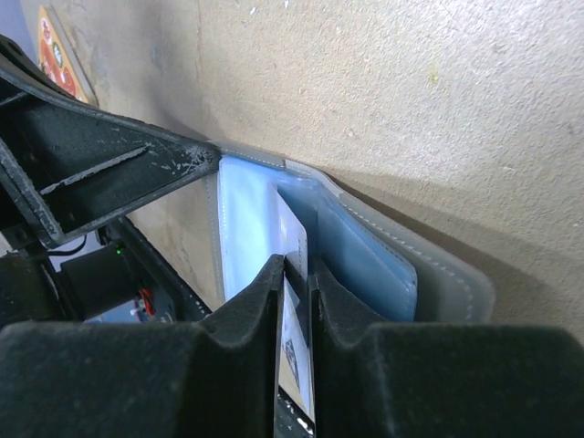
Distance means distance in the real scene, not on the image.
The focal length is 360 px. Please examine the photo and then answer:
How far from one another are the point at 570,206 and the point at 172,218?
10.06 inches

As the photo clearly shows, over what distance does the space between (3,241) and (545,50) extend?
189 mm

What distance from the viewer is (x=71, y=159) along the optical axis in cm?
16.3

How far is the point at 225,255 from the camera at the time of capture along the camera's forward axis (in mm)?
198

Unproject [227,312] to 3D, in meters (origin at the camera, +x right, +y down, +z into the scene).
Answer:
(-0.017, 0.022, 0.087)

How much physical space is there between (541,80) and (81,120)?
175mm

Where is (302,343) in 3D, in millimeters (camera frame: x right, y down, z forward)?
(2, 46, 137)

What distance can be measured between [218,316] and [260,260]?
0.088 metres

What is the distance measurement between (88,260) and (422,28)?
0.356m

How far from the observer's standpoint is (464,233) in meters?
0.107

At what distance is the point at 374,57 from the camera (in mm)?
108

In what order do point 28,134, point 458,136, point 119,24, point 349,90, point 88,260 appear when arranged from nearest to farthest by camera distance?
point 458,136 < point 349,90 < point 28,134 < point 119,24 < point 88,260

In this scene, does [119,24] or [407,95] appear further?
[119,24]

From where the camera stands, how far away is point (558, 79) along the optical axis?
0.256 ft

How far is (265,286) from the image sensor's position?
10.6cm

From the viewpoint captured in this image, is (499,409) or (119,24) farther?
(119,24)

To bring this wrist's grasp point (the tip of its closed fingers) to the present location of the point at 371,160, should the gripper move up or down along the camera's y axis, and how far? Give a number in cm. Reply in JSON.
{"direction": "up", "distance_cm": 3.8}

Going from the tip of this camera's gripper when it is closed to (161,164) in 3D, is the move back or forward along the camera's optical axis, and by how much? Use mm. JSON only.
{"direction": "forward", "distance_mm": 24}

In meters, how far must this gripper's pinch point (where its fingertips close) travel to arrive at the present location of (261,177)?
0.040

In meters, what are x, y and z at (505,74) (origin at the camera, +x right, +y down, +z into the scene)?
(0.050, -0.036, 0.085)

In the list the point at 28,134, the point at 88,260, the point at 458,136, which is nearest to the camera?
the point at 458,136

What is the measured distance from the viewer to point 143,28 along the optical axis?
0.684 feet

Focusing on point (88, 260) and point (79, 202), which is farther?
point (88, 260)

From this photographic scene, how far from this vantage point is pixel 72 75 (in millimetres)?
317

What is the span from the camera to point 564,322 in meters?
0.094

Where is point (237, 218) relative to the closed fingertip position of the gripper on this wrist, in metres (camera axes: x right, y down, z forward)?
(-0.029, -0.018, 0.030)

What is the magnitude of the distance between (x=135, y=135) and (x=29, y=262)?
0.226 metres
